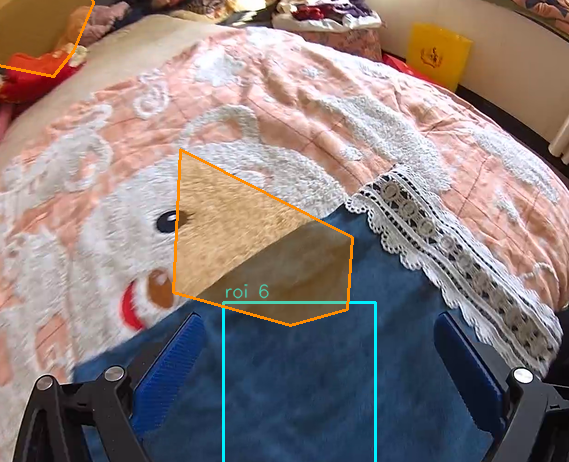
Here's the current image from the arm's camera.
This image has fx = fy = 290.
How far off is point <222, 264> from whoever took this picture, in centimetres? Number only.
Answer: 19.6
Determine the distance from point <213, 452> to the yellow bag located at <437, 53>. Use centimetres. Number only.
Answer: 159.1
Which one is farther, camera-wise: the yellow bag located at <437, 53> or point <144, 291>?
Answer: yellow bag located at <437, 53>
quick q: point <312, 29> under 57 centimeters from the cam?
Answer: No
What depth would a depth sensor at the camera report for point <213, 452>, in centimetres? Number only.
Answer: 11.9
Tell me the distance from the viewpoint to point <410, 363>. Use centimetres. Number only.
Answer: 14.4
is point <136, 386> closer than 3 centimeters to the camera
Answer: No
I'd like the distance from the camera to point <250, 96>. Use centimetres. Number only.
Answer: 33.6
